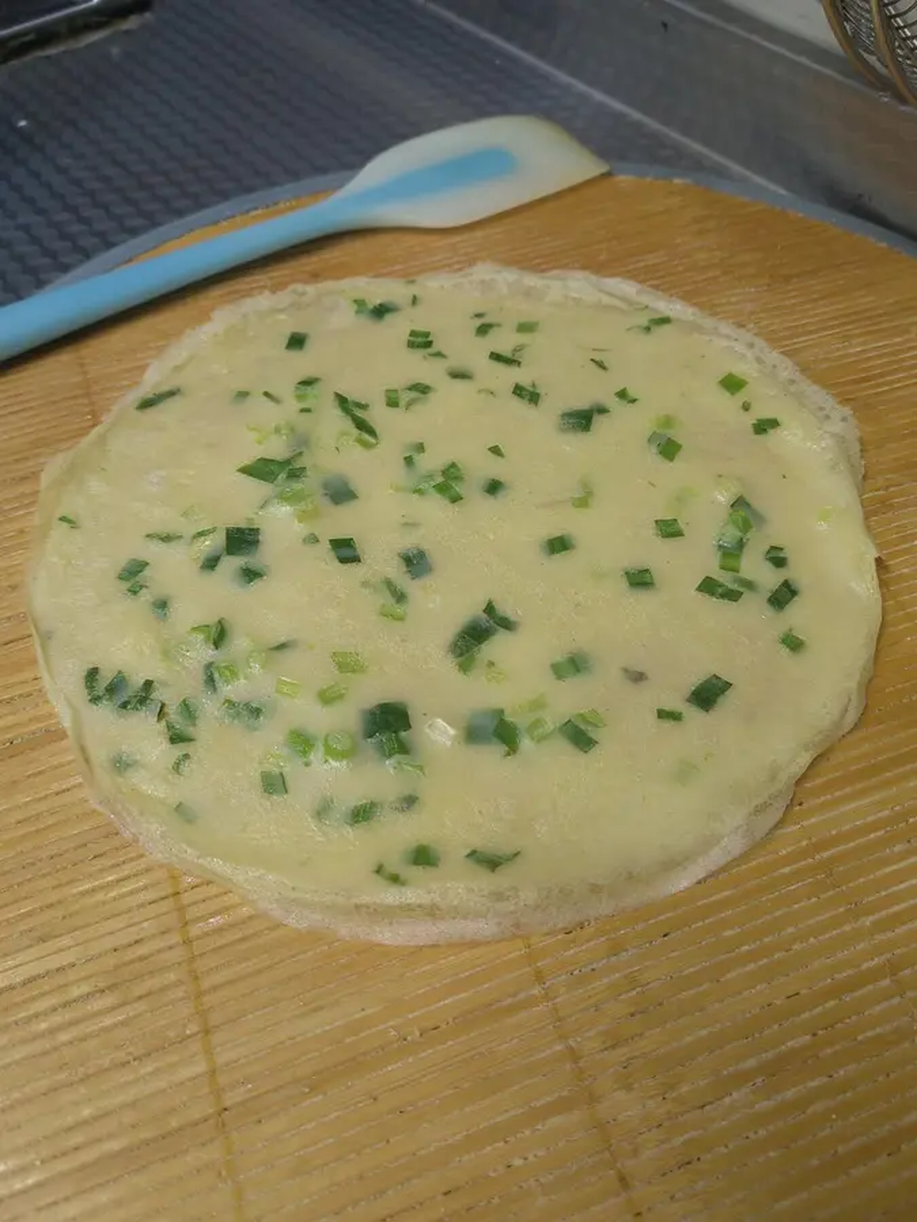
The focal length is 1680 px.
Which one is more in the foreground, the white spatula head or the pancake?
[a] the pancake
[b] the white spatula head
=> a
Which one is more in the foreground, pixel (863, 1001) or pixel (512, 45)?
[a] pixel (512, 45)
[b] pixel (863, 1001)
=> b
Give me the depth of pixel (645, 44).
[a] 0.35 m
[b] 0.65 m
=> b
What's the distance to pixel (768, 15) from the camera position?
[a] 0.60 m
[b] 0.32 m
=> a
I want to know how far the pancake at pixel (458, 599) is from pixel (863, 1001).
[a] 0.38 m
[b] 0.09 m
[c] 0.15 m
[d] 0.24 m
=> c
